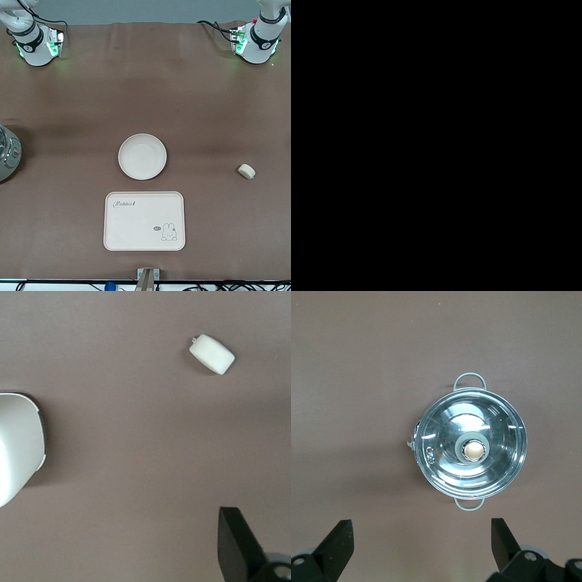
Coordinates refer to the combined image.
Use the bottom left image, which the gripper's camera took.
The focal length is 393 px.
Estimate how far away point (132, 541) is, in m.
0.63
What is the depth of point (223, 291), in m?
0.58
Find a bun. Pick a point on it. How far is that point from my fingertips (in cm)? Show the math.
Where the fingertips would meet: pixel (102, 530), depth ≈ 16.4 cm
Bun: pixel (212, 354), depth ≈ 56.0 cm
Ahead = object depth - fingertip depth = 56.0 - 16.4 = 39.6 cm
Right of the fingertips ≈ 13.2 cm
Down from the fingertips ≈ -10.2 cm
Distance = sqrt(ahead^2 + right^2 + down^2) = sqrt(39.6^2 + 13.2^2 + (-10.2)^2) = 43.0 cm
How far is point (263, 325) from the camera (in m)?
0.58
